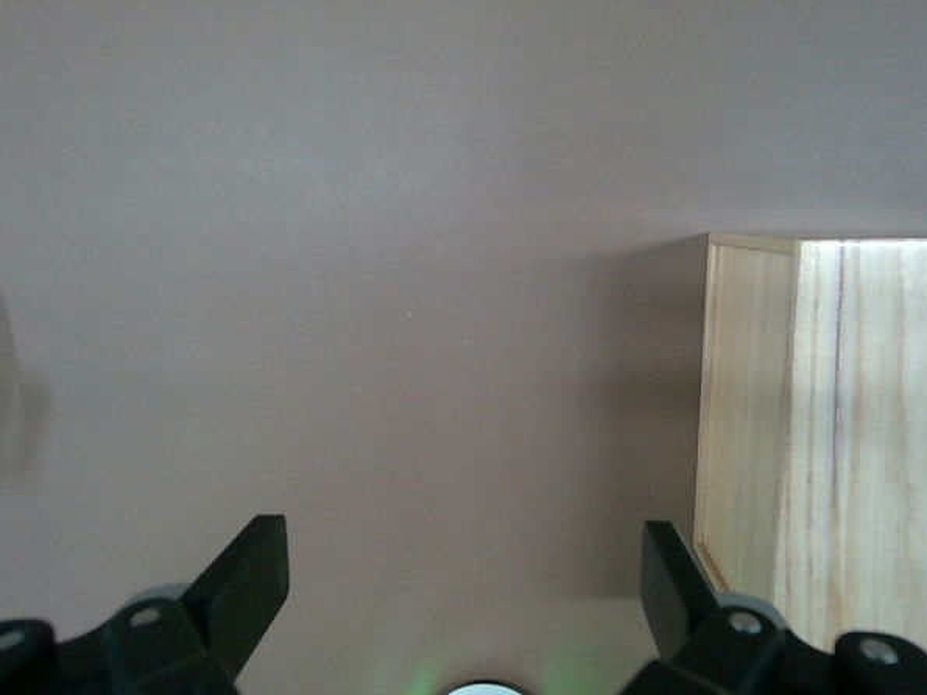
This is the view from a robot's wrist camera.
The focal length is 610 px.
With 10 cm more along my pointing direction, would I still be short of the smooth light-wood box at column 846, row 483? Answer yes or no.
yes
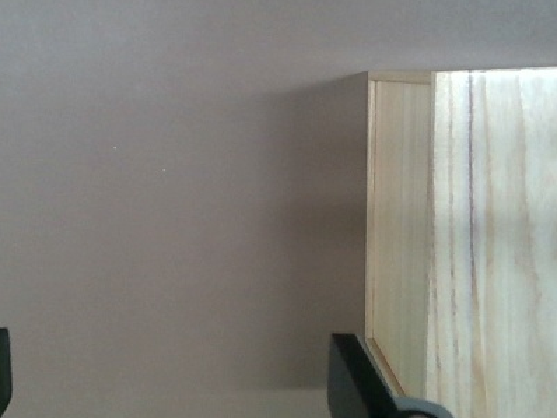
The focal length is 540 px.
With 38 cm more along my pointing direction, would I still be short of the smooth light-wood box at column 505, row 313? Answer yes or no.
no
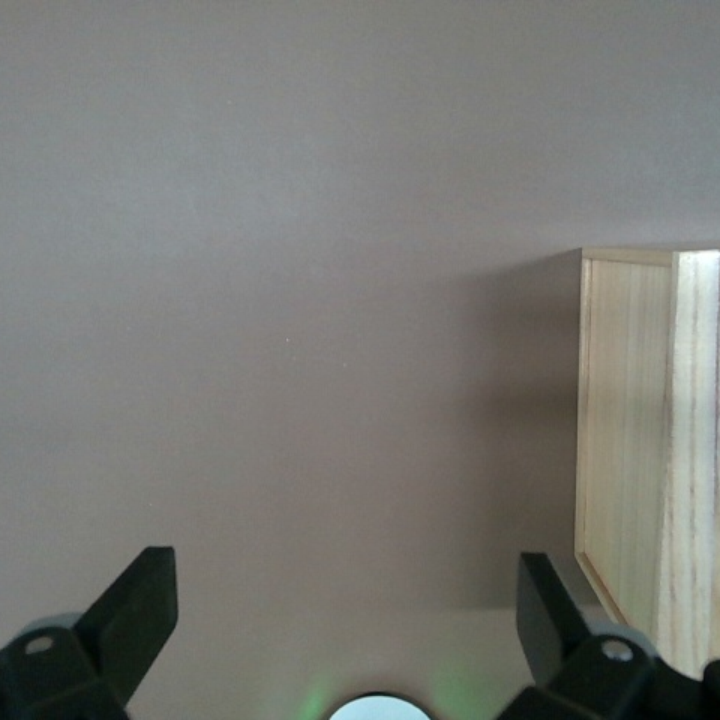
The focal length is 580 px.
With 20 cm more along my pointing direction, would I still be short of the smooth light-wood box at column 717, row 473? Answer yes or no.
yes
